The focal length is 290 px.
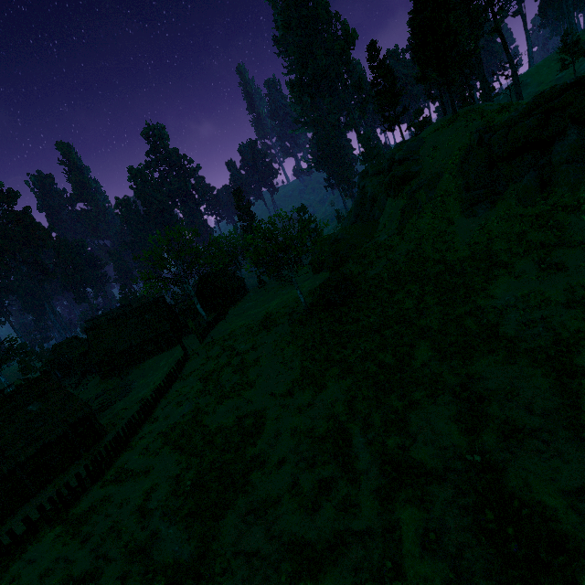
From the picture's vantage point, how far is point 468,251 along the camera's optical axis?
68.4 ft

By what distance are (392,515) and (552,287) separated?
12.9 metres

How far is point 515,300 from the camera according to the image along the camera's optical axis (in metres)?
15.0

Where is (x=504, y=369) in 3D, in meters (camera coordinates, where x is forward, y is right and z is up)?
(12.64, 9.14, -3.34)

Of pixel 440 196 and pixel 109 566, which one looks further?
pixel 440 196

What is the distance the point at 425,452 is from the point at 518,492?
292 cm

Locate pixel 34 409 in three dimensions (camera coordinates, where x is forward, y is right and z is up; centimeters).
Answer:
(2639, -2330, -1060)

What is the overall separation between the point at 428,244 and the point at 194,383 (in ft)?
81.7

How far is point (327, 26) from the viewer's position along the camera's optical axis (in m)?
73.2

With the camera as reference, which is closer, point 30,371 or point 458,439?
point 458,439

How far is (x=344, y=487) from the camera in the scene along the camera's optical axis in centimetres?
1144

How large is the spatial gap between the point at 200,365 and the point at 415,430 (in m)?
24.8

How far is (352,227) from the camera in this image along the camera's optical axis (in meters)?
42.4

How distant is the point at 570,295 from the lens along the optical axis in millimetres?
13391

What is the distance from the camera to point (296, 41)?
79.6 metres

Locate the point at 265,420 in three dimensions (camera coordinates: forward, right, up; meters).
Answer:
(18.25, -1.68, -8.01)

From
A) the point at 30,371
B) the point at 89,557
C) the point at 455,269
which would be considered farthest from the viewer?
the point at 30,371

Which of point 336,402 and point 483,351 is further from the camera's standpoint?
point 336,402

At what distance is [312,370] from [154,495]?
36.8 ft

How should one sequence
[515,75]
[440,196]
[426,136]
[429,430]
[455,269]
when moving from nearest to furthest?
[429,430]
[455,269]
[440,196]
[426,136]
[515,75]

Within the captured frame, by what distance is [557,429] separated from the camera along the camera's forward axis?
31.8ft

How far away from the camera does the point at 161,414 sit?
24484 mm

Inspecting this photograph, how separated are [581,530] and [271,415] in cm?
1430
